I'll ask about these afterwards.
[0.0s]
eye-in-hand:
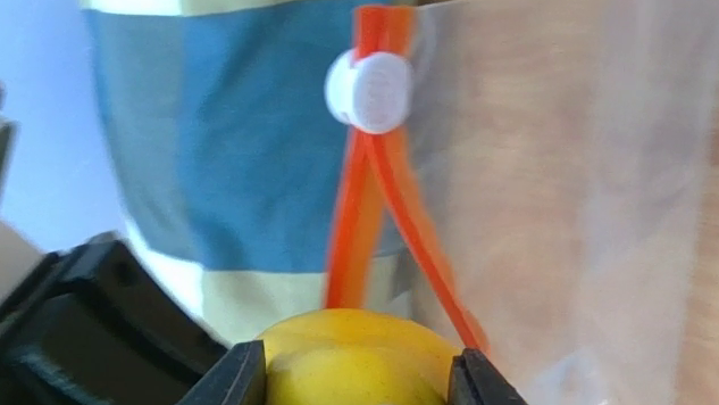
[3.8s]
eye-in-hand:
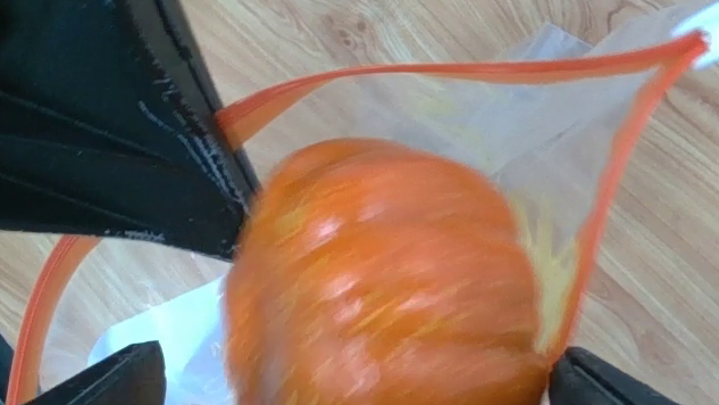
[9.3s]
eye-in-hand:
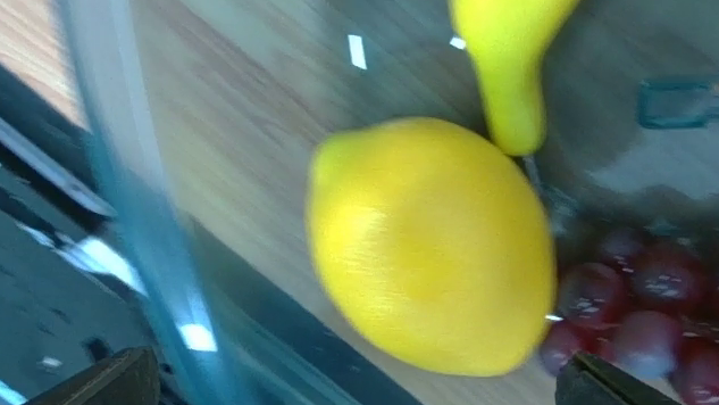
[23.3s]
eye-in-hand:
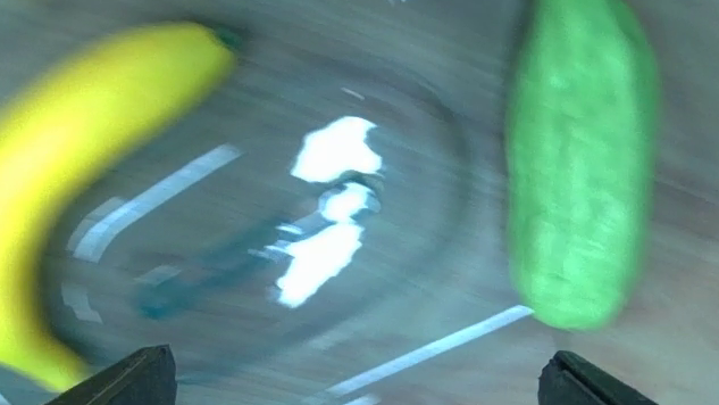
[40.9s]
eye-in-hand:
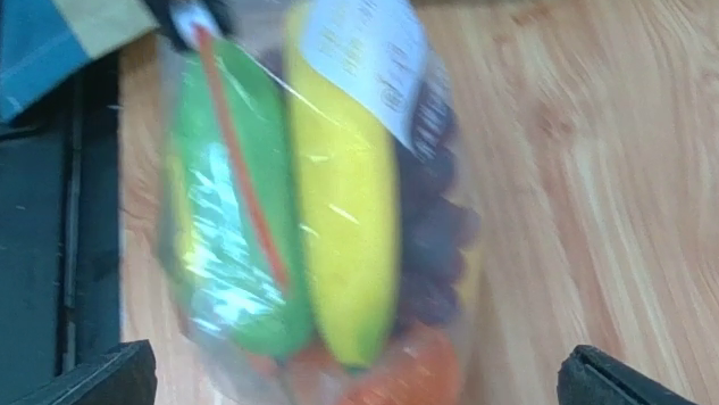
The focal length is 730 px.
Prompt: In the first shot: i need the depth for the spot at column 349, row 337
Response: I'd estimate 0.139 meters.

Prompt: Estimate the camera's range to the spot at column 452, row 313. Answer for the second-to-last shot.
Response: I'd say 0.309 meters.

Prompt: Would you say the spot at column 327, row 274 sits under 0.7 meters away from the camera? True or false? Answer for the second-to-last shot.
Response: True

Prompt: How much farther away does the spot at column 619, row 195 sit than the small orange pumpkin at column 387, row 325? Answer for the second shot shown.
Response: 0.231 meters.

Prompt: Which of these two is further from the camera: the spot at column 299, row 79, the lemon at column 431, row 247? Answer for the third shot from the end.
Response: the spot at column 299, row 79

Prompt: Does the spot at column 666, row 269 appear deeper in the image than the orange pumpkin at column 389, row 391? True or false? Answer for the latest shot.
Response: True

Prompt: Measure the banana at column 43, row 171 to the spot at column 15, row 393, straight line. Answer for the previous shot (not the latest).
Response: Roughly 0.130 meters in a straight line.

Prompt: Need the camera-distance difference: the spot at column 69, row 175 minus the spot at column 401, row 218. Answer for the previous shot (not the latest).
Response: My estimate is -0.048 meters.

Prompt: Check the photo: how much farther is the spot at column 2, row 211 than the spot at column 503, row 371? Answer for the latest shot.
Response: by 0.086 meters

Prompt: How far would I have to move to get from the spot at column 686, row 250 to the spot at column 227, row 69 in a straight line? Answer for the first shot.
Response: About 0.266 meters apart.

